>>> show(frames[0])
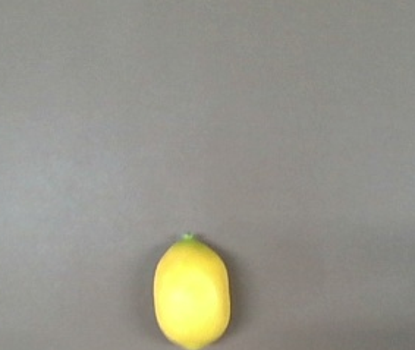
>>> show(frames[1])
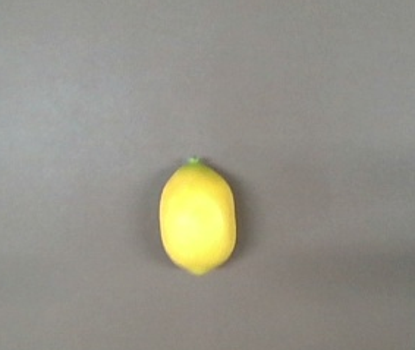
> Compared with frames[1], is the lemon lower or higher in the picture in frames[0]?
lower
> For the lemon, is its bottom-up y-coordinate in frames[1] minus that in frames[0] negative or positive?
positive
